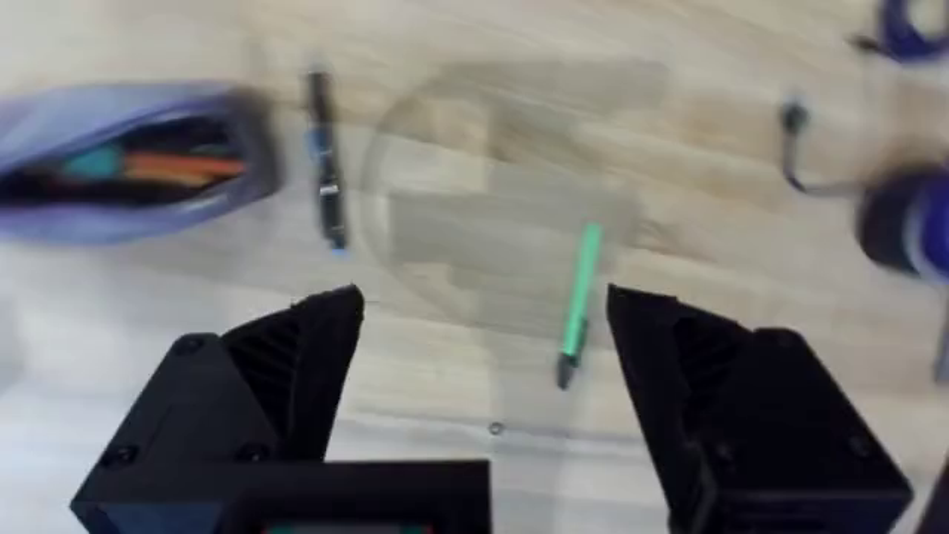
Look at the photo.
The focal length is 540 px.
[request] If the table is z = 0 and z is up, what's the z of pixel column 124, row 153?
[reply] About 3.4 cm.
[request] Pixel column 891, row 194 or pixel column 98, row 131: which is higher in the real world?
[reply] Pixel column 98, row 131.
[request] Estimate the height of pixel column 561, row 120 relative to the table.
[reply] About 0.0 cm.
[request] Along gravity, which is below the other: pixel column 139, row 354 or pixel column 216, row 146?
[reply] Pixel column 139, row 354.
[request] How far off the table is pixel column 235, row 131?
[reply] About 4.0 cm.
